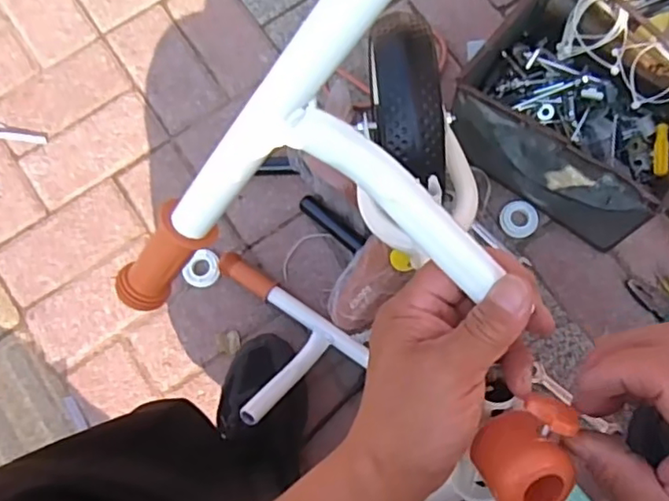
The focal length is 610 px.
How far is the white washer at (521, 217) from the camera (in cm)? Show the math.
Opposite edges: (498, 220), (540, 220)
Physical size: about 5.7 cm
Size in the image = 540 - 498 = 42 px
Depth = focal length * physical size / size in the image = 610 * 5.7 / 42 = 82.8 cm
